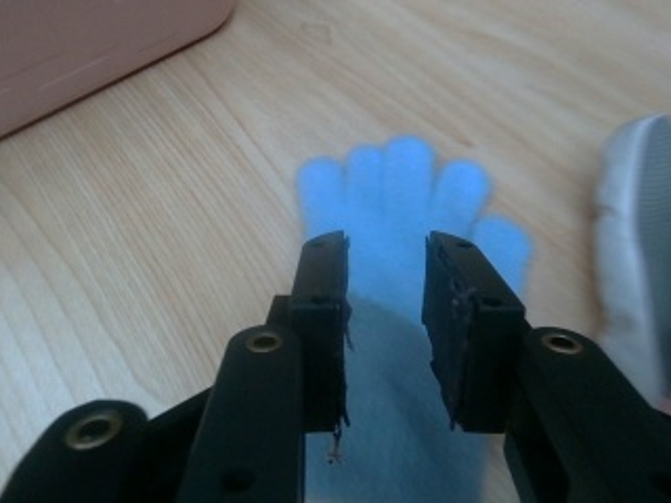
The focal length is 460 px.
Question: Could you check if the surface at (361, 300) is closer to the camera than 8 centimetres?
A) No
B) Yes
Answer: A)

Question: Please tell me the depth of the flat light-blue knit glove at (401, 210) as seen from the camera.
A) 8.2 centimetres
B) 11.9 centimetres
C) 24.9 centimetres
D) 17.2 centimetres
Answer: D)

Question: What depth does the camera see the surface at (198, 63) at?
A) 11.6 centimetres
B) 22.2 centimetres
C) 6.0 centimetres
Answer: B)

